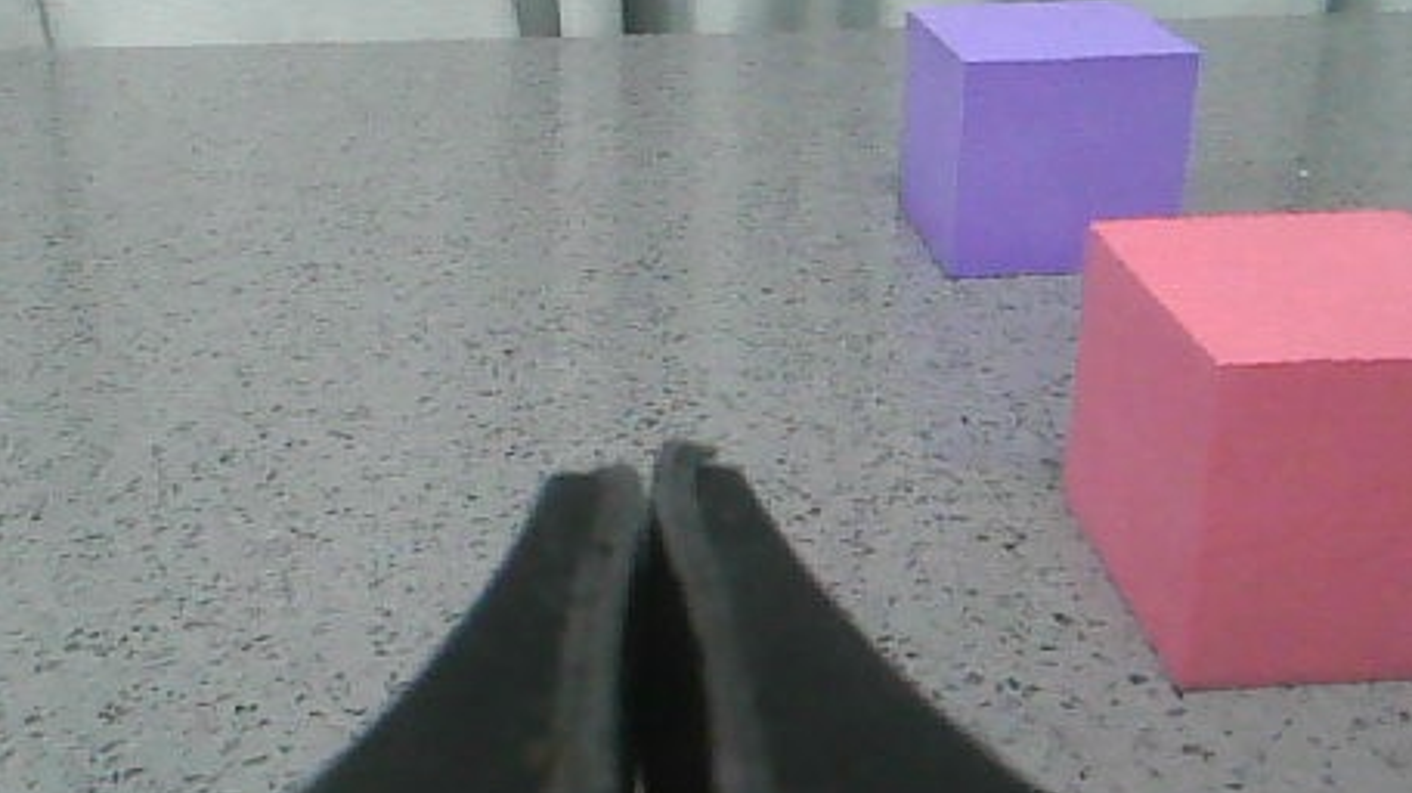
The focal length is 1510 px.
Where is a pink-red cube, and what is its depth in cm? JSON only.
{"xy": [1336, 422], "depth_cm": 22.9}
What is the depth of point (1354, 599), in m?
0.24
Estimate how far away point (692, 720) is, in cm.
9.0
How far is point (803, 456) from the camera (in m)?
0.32
